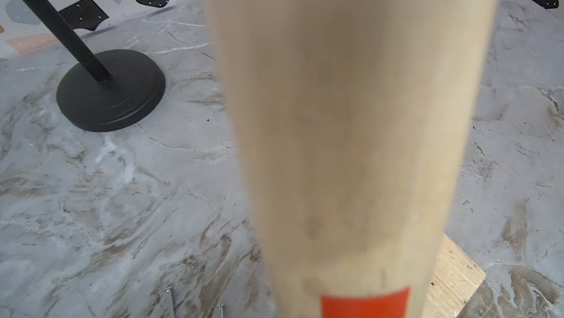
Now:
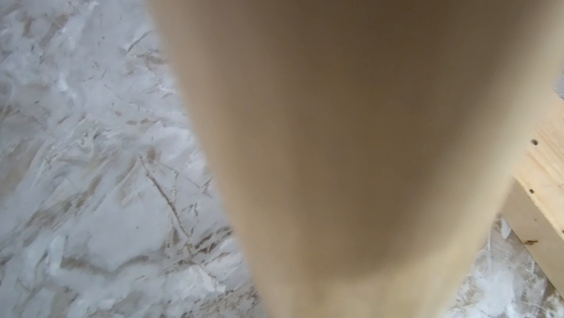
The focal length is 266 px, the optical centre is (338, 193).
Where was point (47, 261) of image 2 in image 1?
out of view
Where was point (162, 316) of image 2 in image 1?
out of view
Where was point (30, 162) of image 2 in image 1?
out of view
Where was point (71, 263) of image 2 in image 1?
out of view
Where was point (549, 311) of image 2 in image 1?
out of view
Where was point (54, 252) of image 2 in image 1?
out of view
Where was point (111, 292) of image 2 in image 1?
out of view
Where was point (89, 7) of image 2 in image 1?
out of view
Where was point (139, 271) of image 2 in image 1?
out of view
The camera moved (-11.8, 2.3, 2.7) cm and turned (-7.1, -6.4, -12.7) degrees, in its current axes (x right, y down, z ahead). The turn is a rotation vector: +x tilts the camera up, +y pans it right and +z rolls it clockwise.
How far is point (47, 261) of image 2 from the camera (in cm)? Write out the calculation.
Same point in image 1: out of view, so can't triangulate
Depth ≈ 21.1 cm
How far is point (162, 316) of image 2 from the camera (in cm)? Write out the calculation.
Same point in image 1: out of view, so can't triangulate
Depth ≈ 20.0 cm
